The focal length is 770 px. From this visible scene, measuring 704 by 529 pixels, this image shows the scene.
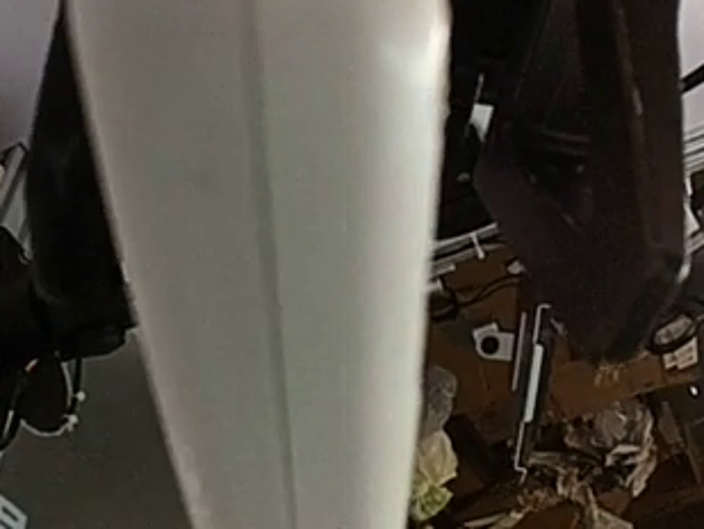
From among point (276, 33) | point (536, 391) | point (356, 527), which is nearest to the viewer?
point (276, 33)

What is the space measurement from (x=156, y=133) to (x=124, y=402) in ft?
2.374

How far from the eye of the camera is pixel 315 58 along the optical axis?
0.035m

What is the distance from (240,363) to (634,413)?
3525 mm

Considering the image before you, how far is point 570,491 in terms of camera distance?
10.815ft

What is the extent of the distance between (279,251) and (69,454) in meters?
0.626

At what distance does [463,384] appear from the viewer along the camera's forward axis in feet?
9.410

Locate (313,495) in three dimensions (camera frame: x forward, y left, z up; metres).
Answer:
(0.052, 0.003, -0.016)

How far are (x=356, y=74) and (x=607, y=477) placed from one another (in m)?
3.584

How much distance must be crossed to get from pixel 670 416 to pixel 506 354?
2974 millimetres

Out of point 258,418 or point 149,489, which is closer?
point 258,418

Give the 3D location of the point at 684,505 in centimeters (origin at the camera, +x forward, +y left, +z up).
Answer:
(402.6, -191.9, -138.4)

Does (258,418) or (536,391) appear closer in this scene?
(258,418)

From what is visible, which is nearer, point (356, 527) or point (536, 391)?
point (356, 527)

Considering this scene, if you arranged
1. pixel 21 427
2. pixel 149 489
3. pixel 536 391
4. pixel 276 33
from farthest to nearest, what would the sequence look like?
pixel 536 391 → pixel 149 489 → pixel 21 427 → pixel 276 33

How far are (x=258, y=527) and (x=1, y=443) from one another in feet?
1.726

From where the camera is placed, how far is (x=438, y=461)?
2.274 m

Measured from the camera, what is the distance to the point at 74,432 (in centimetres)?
61.8

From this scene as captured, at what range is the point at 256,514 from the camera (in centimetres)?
5.3

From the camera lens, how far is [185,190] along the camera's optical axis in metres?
0.038

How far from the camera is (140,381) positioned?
0.762 m

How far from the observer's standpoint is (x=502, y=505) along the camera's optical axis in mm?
3310

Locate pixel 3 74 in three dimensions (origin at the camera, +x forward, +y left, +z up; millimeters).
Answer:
(636, 316, 172)
